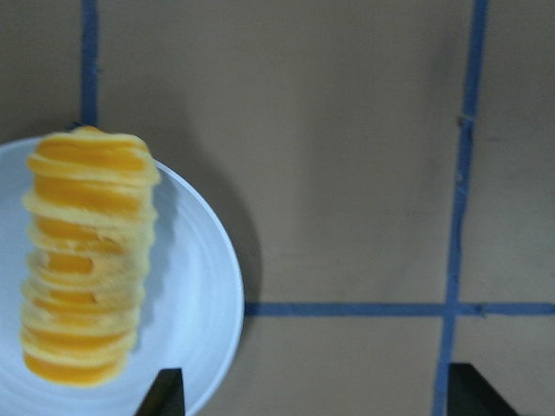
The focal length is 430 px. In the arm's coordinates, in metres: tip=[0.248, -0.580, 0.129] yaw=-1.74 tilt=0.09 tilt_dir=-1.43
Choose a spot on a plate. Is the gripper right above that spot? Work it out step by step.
Plate: pixel (192, 312)
Where the gripper would land: (283, 292)
Offset right in the image ~ -0.061 m
Offset up in the image ~ -0.010 m
Image right, in the arm's axes = (cos(yaw), sin(yaw)) = (cos(-1.74), sin(-1.74)) = (-0.168, -0.986)
Image up, in the arm's axes = (-sin(yaw), cos(yaw)) = (0.986, -0.168)
Move = offset right * image right + offset up * image up = -0.061 * (-0.168, -0.986) + (-0.010) * (0.986, -0.168) = (0.000, 0.062) m
Target = tip + move = (0.248, -0.580) + (0.000, 0.062) = (0.248, -0.518) m
Distance to move = sqrt(0.000**2 + 0.062**2) = 0.062 m
Lined up (within 0.02 m)? 0.062 >= 0.02, so no
